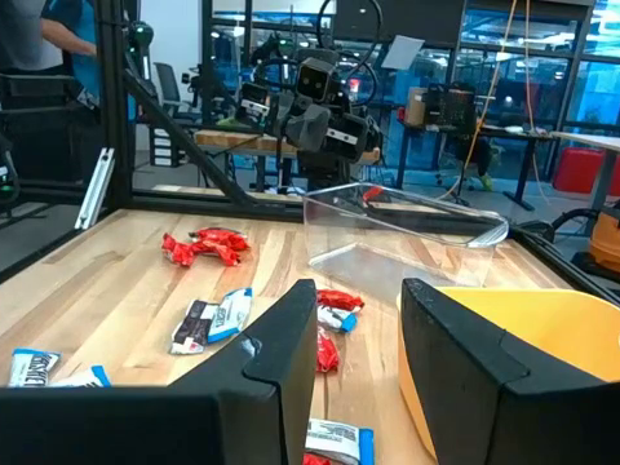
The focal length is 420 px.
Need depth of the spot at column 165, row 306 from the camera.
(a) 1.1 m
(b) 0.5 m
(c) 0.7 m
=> b
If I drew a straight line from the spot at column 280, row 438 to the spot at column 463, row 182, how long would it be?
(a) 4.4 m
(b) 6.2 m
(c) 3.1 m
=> a
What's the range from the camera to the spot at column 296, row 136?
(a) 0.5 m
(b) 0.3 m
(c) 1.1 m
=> a
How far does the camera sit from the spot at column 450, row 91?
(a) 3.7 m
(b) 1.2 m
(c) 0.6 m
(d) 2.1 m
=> a
